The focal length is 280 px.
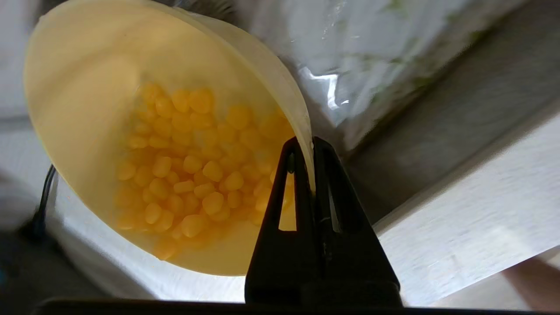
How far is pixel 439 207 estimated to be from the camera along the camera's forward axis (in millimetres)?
250

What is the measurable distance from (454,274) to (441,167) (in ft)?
0.644

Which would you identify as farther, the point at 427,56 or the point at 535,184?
the point at 427,56

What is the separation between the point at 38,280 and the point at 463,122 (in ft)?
2.015

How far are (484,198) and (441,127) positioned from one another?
198 millimetres

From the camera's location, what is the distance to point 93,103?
0.165 meters

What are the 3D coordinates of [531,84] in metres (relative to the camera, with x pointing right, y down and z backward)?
(0.312, -0.093, -0.348)

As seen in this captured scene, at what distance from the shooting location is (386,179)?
0.465 meters

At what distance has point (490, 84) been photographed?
366 mm

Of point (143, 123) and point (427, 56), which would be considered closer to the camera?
point (143, 123)

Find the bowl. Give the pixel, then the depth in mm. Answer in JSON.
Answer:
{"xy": [87, 110], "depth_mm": 165}

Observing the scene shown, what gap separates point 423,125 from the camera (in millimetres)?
414

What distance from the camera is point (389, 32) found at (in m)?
0.374

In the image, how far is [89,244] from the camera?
1.355 feet

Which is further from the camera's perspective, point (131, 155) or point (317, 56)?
point (317, 56)

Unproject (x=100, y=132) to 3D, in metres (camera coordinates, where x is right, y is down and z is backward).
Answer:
(-0.113, -0.016, -0.174)

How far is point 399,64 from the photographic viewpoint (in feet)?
1.268

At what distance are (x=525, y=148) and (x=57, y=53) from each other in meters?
0.304
